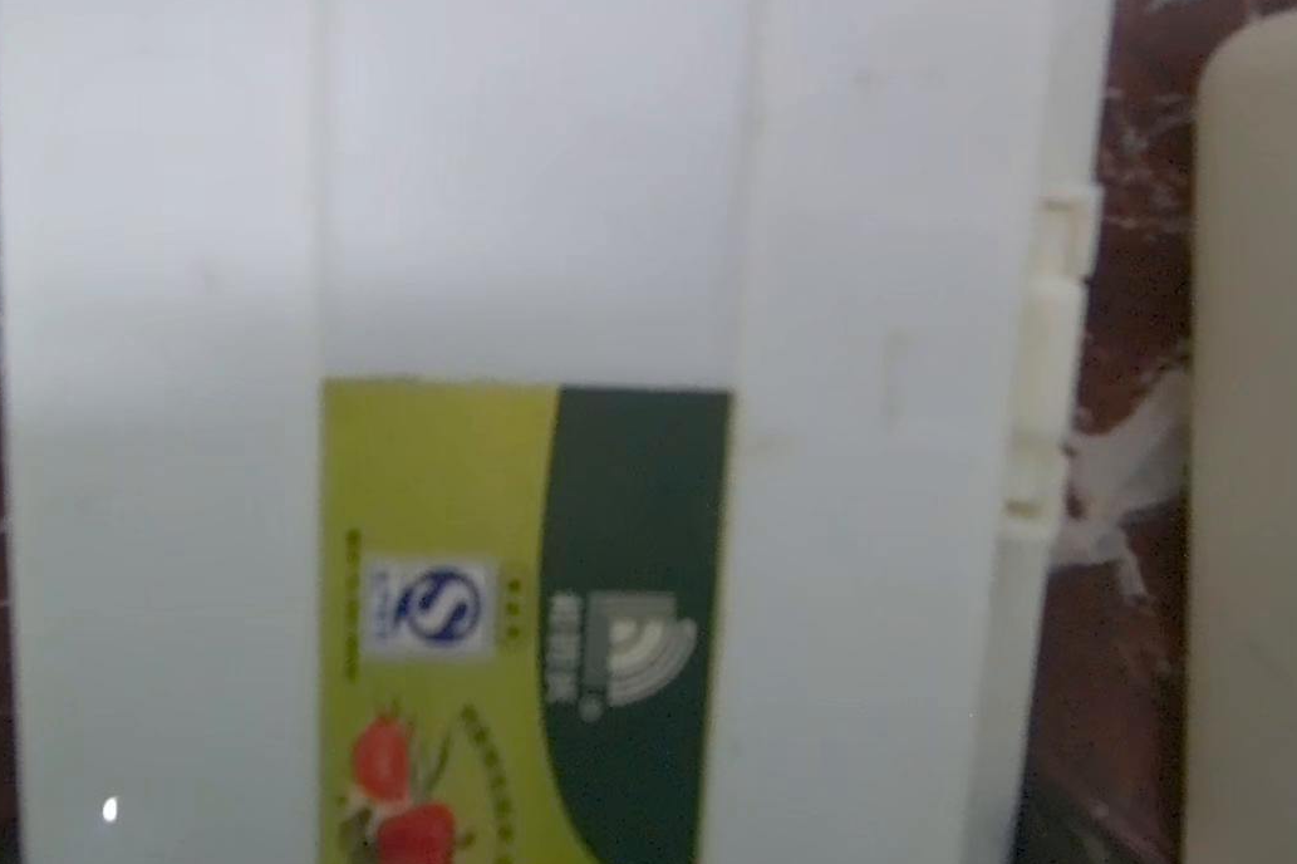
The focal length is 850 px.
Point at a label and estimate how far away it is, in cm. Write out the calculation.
Pixel: (520, 510)
Edge pixels: (322, 729), (705, 734)
Size in pixels = sqrt((705 - 322)^2 + (734 - 729)^2) = 383 px
Real size ≈ 2.8 cm
Depth = focal length * real size / size in pixels = 850 * 2.8 / 383 = 6.2 cm
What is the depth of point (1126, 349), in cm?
9.9
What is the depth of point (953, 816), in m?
0.07
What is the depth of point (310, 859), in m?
0.06
